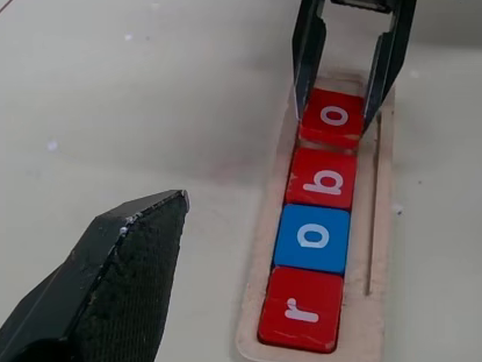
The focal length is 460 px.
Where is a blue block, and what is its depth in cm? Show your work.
Position in the image: (311, 234)
Edges: (278, 233), (348, 243)
Size in the image = sqrt((348 - 278)^2 + (243 - 233)^2) = 71 px
Physical size ≈ 3.1 cm
Distance from the camera = focal length * physical size / size in the image = 460 * 3.1 / 71 = 20.1 cm
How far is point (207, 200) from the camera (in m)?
0.216
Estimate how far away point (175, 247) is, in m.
0.097
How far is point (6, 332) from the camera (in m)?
0.059
